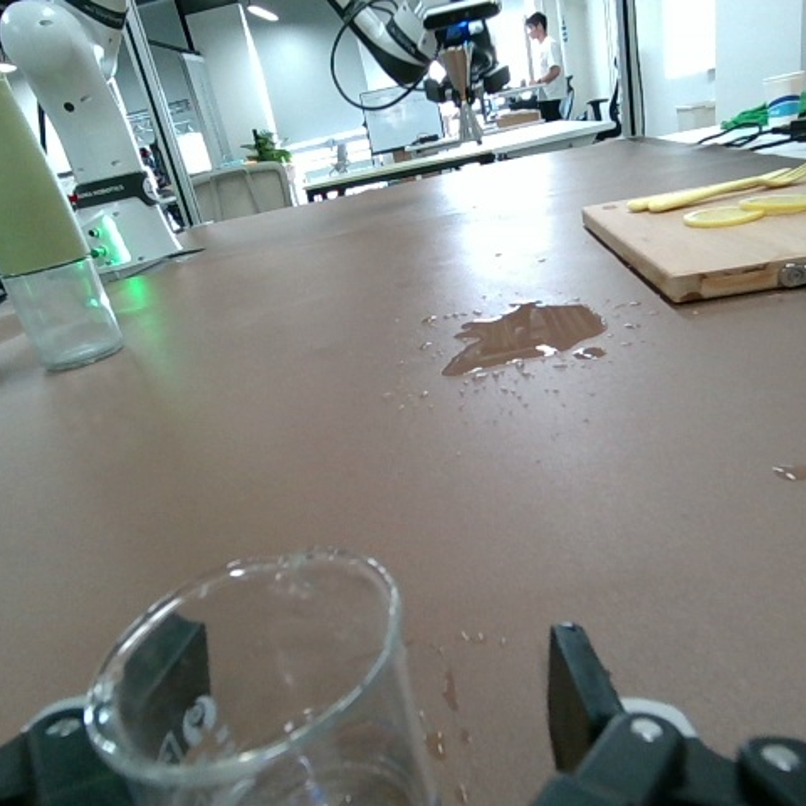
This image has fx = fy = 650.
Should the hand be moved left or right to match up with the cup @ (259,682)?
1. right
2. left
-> 2
